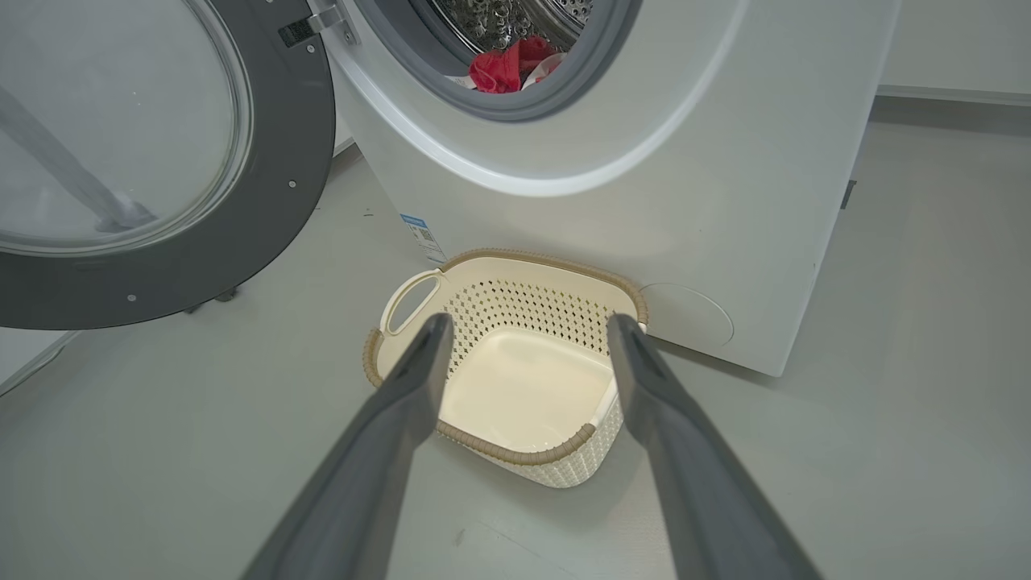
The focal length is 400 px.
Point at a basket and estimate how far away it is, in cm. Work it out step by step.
Position in the image: (532, 412)
Edges: (462, 445), (556, 258)
Apparent span = √((556 − 462)² + (445 − 258)²) = 209 px
Real span ≈ 24.2 cm
Depth = focal length × real span ÷ apparent span = 400 × 24.2 ÷ 209 = 46.3 cm
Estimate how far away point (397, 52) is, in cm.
41.1
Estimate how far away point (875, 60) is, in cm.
20.5
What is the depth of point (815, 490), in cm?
36.4
